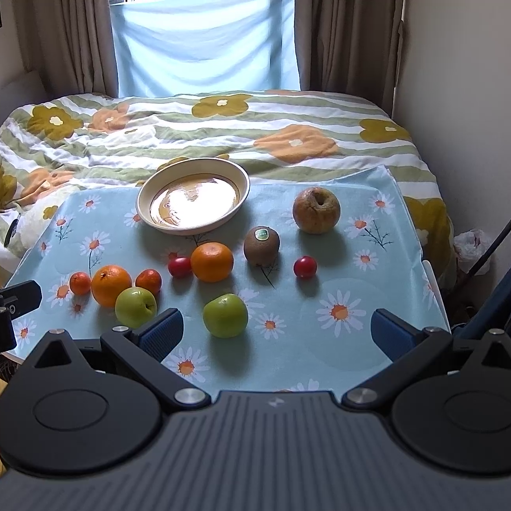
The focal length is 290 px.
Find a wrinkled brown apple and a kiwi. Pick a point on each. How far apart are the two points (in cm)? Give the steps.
Wrinkled brown apple: pixel (316, 206), depth: about 41.5 cm
Kiwi: pixel (261, 243), depth: about 39.7 cm
Offset in the image plane: about 9.3 cm
Depth offset = 41.5 - 39.7 = 1.8 cm
Total distance = sqrt(offset in the image plane^2 + depth offset^2) = sqrt(9.3^2 + 1.8^2) = 9.5 cm
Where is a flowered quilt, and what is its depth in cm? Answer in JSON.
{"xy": [54, 149], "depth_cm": 98.4}
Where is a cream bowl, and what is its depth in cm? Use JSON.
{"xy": [193, 195], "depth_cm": 50.9}
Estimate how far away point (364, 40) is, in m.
1.21
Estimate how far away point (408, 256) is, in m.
0.42
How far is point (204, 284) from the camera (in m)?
0.39
